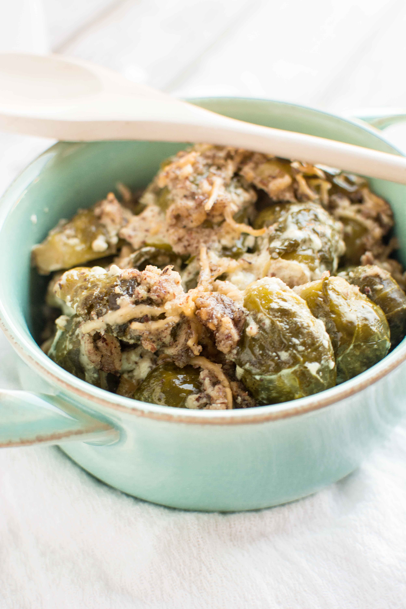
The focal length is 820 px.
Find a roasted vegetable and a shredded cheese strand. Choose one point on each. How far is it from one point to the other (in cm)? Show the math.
Roasted vegetable: pixel (282, 345), depth ~ 23.2 cm
Shredded cheese strand: pixel (216, 373), depth ~ 23.9 cm
Gap across the image ~ 2.0 cm
Depth gap = 23.9 - 23.2 = 0.7 cm
Straight-line distance = sqrt(gap across the image**2 + depth gap**2) = sqrt(2.0**2 + 0.7**2) = 2.1 cm
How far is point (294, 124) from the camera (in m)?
0.310
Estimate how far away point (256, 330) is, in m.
0.235
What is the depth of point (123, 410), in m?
0.212
